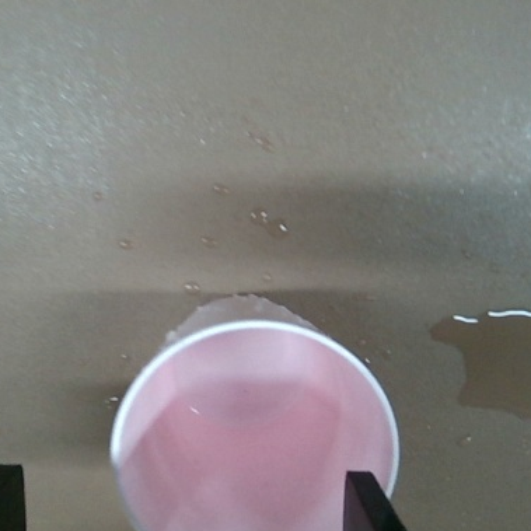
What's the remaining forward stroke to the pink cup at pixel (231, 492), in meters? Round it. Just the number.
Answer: 0.03
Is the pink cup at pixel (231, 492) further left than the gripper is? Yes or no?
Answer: no
